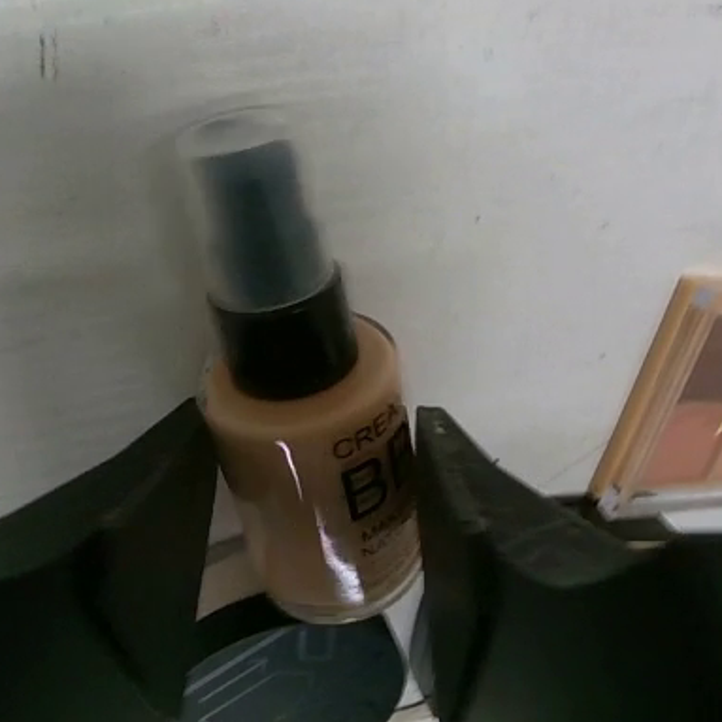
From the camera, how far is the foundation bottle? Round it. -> 0.12 m
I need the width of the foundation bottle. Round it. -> 0.03 m
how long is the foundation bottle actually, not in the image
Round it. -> 0.09 m
